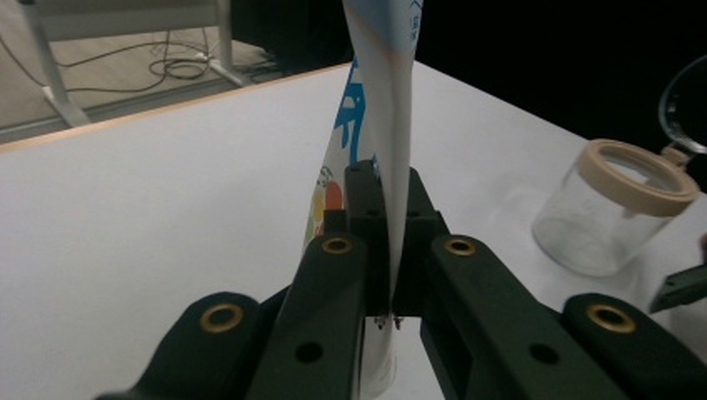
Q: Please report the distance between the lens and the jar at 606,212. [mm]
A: about 273 mm
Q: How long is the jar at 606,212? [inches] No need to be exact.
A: about 5 in
